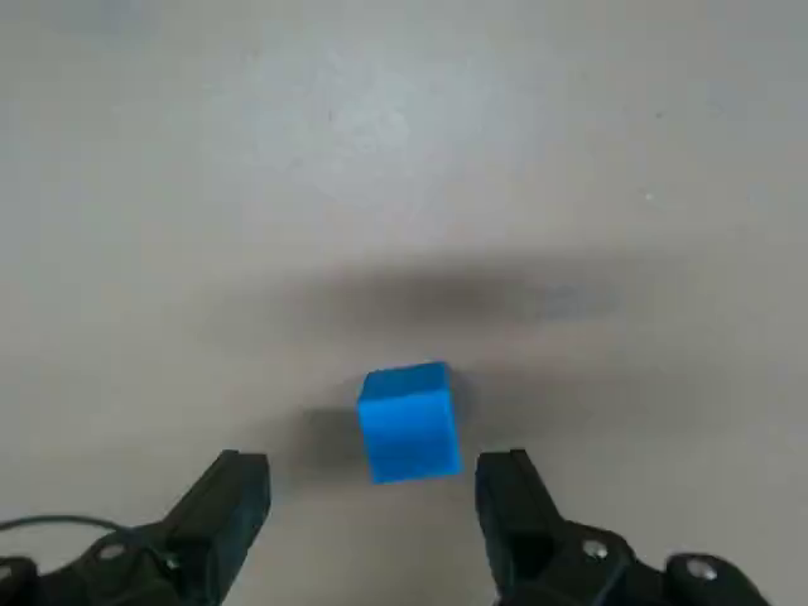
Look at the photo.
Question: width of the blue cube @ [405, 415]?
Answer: 3.4 cm.

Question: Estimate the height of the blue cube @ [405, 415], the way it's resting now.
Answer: 3.8 cm.

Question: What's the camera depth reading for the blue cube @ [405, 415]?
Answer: 17.8 cm.

